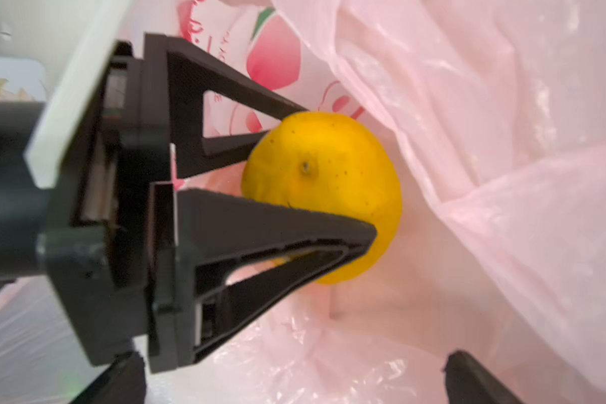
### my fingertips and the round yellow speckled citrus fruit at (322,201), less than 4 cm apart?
no

